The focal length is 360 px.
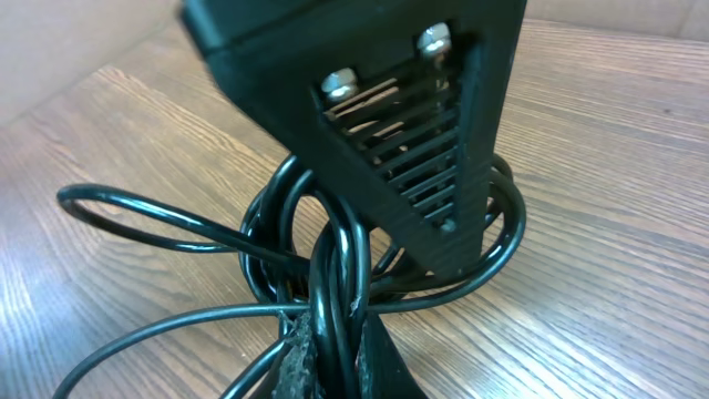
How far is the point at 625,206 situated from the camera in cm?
29.3

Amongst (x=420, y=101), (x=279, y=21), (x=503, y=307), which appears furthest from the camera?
(x=503, y=307)

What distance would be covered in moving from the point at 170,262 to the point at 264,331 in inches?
5.61

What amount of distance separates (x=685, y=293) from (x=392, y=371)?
289 mm

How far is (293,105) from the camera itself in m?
0.064

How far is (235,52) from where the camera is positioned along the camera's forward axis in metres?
0.056

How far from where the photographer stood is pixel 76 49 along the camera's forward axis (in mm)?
714

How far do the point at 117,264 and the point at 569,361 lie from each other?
0.427 metres

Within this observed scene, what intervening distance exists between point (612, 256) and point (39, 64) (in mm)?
944

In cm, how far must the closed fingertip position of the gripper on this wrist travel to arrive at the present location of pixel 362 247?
2.2

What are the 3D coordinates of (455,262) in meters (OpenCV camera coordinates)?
(0.031, 0.019, 0.107)

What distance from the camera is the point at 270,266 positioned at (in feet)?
0.392

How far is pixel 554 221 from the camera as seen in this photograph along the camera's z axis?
0.299 metres

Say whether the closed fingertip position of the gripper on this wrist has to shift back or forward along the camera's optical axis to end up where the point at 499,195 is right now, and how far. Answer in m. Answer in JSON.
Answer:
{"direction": "forward", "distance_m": 0.028}

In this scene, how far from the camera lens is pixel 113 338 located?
33.0cm

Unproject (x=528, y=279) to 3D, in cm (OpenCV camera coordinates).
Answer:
(13.6, 6.3, 27.5)

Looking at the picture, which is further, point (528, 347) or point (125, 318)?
point (125, 318)

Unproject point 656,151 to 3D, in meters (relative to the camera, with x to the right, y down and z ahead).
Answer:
(0.271, -0.041, 0.317)

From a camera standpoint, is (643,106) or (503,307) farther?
(643,106)

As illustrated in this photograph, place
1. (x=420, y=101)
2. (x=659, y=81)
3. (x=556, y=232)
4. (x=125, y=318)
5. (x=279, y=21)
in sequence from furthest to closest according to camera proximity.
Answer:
(x=659, y=81)
(x=125, y=318)
(x=556, y=232)
(x=420, y=101)
(x=279, y=21)

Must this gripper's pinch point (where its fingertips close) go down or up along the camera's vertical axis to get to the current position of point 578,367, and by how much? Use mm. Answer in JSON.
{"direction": "down", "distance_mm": 76}

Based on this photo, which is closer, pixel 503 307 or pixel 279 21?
pixel 279 21

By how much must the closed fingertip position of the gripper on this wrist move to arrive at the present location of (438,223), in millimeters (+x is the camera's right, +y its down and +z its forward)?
(23, -28, 1)

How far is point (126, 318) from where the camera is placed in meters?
0.341

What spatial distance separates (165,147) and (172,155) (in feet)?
0.088

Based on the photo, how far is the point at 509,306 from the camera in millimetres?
267

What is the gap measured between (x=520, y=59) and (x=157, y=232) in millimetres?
475
